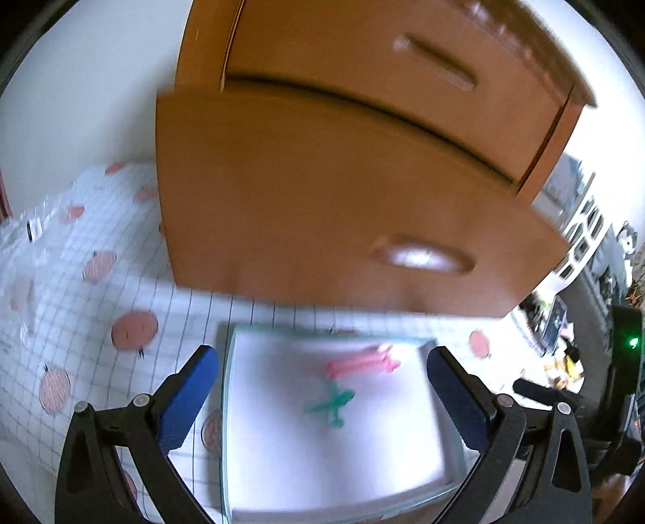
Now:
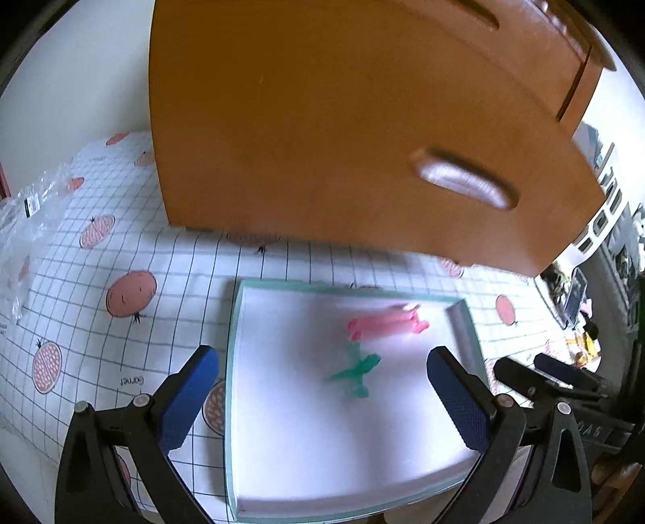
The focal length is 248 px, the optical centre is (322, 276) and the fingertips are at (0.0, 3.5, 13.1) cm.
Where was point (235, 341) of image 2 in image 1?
[229, 378]
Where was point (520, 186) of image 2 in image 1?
[474, 256]
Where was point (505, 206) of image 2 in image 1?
[460, 273]
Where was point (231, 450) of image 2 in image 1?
[227, 469]
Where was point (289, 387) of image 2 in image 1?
[275, 418]
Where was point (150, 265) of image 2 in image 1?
[152, 305]
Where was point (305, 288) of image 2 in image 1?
[290, 333]
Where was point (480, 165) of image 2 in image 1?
[438, 244]
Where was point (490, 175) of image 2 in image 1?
[446, 250]
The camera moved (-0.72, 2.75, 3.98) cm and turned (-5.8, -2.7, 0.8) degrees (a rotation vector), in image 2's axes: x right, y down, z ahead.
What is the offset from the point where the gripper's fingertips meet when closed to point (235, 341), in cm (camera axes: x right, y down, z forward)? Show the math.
Same point in image 1: (229, 378)
Lens distortion: too large to triangulate
Depth by eye ≈ 21.5 cm
Right of the camera ≈ -8.1 cm
Down from the camera ≈ 6.0 cm
From the fingertips = (right, down, depth) - fingertips = (-8.1, 6.0, 21.5) - (0.0, 3.5, 13.1) = (-8.1, 2.5, 8.4) cm
If I closed now, would that point be between the fingertips? no
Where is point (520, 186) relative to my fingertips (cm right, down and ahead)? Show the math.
Same point in image 1: (474, 256)
Lens distortion: too large to triangulate
Depth by eye ≈ 12.5 cm
Right of the camera ≈ 14.1 cm
Down from the camera ≈ -6.4 cm
From the fingertips = (right, down, depth) - fingertips = (14.1, -6.4, 12.5) - (0.0, 3.5, 13.1) = (14.1, -9.9, -0.6) cm
If I closed now, would that point be between the fingertips? no
